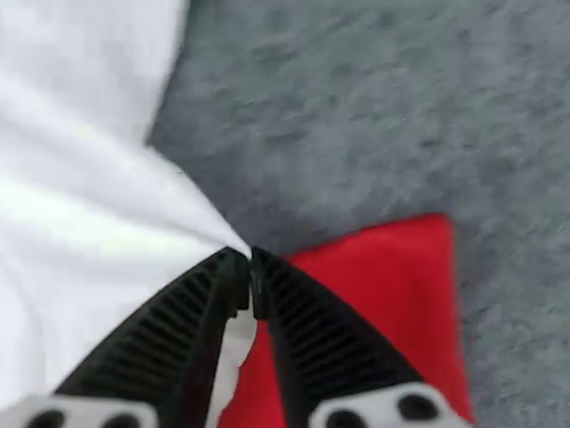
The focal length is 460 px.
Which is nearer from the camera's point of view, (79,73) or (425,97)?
(79,73)

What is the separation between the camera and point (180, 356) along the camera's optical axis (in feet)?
0.299

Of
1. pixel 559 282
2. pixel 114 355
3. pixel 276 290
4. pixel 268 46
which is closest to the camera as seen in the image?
pixel 114 355

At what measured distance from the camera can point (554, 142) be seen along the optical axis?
177 mm

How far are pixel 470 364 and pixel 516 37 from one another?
0.466ft

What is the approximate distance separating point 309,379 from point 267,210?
0.281 ft

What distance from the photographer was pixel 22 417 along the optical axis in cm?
7.3

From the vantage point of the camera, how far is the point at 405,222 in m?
0.175

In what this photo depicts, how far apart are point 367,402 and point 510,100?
13.4 cm

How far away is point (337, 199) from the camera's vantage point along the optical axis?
0.169 metres

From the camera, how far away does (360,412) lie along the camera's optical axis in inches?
2.96

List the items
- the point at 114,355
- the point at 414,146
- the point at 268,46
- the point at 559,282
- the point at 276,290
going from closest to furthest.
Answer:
1. the point at 114,355
2. the point at 276,290
3. the point at 268,46
4. the point at 414,146
5. the point at 559,282

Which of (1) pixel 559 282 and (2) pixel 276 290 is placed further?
(1) pixel 559 282

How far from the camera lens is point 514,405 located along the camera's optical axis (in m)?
0.234

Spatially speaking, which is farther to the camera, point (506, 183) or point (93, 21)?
point (506, 183)

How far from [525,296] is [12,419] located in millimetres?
199

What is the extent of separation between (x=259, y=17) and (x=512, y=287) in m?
0.153

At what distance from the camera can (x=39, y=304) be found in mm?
154

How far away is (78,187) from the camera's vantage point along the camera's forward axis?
13.9 centimetres

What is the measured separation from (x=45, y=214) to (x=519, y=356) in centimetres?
21.0

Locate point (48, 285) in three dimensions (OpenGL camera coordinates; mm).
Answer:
(-77, -23, -151)

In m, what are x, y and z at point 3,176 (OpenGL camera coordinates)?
(-0.084, 0.011, -0.137)

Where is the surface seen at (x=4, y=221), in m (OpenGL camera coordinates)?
(-0.087, -0.002, -0.141)
